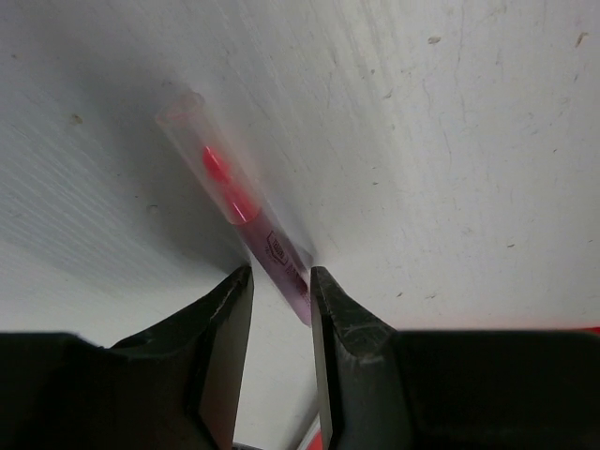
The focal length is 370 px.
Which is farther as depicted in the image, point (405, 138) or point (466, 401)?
point (405, 138)

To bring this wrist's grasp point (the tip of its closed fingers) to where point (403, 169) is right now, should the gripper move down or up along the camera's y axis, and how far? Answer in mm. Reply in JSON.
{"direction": "up", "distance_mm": 37}

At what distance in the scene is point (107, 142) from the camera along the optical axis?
97 mm

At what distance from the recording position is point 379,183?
0.125m

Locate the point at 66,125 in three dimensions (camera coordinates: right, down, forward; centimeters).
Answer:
(-5.7, -2.6, 9.1)

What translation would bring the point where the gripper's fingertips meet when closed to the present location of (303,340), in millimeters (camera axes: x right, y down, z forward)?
(11, 44, 51)

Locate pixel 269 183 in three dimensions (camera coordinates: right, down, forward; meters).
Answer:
(-0.007, -0.014, 0.116)

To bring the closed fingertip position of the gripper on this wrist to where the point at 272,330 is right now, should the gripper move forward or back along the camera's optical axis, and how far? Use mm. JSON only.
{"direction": "forward", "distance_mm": 36}

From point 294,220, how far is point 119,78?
69 mm

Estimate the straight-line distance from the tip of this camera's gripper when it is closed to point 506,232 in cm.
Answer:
10.1

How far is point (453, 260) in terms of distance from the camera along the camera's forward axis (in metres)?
0.169

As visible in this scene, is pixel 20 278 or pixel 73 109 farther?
pixel 20 278

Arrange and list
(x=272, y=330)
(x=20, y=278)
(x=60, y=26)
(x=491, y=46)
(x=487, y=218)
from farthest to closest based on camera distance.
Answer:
(x=272, y=330)
(x=487, y=218)
(x=20, y=278)
(x=491, y=46)
(x=60, y=26)

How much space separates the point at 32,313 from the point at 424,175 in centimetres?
15.8

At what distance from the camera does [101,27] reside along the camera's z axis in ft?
0.255

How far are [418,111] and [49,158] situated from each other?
10.3 cm

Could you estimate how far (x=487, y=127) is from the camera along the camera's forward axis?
0.381 ft

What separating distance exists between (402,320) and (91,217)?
16.2 centimetres

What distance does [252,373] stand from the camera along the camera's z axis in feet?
0.725

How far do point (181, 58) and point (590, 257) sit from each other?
0.715ft

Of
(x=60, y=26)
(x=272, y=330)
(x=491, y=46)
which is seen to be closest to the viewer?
(x=60, y=26)

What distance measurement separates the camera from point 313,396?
0.264 metres

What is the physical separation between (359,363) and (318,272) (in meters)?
0.083

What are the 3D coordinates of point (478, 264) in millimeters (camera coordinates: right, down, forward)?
(89, 17, 176)

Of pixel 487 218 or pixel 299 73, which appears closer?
pixel 299 73

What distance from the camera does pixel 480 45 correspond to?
96 mm

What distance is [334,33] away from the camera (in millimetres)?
87
